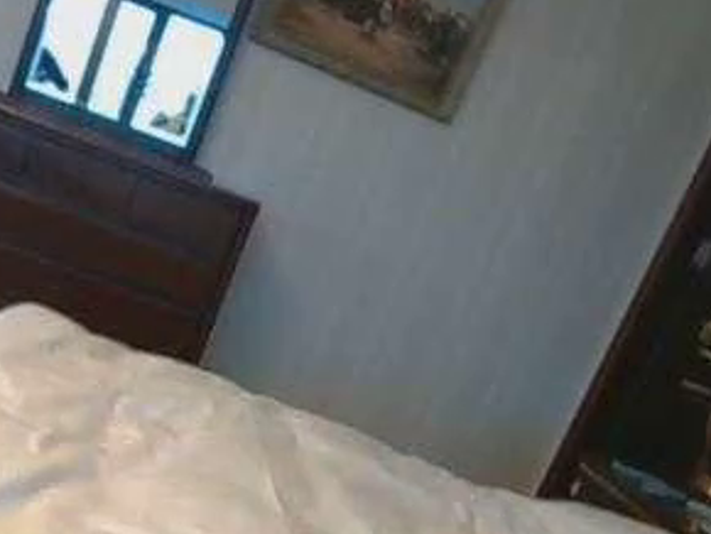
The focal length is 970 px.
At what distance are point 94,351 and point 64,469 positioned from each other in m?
0.501

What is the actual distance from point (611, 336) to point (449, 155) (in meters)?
0.974

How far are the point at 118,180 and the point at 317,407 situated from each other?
1.256m

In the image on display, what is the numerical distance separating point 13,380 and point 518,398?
295.7 centimetres

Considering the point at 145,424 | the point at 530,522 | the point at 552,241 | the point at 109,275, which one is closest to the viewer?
the point at 145,424

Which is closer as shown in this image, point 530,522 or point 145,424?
point 145,424

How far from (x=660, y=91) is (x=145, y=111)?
74.55 inches

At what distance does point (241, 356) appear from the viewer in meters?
3.663

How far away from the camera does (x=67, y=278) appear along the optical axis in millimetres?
3024

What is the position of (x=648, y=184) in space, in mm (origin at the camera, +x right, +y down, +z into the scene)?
(1078, -295, 3897)

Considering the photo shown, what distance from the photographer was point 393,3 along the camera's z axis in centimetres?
359.1

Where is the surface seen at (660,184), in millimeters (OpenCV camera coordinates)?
(1125, -295, 3907)

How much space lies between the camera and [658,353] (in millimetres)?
3788

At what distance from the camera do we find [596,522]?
1753 mm

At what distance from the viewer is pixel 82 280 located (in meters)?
3.036

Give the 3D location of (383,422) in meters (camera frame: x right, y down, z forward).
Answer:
(0.104, 0.614, 3.821)

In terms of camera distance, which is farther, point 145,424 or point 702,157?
point 702,157

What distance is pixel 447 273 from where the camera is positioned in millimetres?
3787

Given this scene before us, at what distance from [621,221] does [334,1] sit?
4.485 ft

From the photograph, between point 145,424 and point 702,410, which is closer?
point 145,424

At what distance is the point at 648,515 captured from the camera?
2369mm

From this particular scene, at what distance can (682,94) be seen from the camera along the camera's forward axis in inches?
152.44

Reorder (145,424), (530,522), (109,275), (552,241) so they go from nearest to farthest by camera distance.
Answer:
(145,424) < (530,522) < (109,275) < (552,241)
